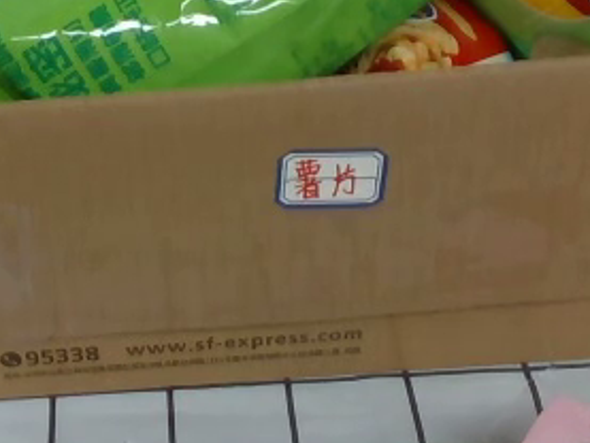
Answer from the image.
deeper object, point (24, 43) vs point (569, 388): point (569, 388)
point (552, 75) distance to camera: 0.443 metres
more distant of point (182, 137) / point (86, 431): point (86, 431)
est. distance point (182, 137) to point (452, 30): 0.124 metres
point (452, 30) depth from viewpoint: 0.501 metres
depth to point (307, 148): 0.450 metres
